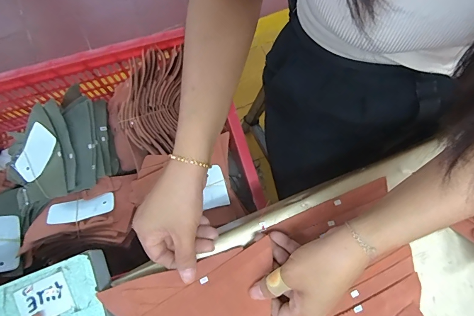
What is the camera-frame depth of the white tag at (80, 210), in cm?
55.3
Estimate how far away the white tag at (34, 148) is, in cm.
56.7
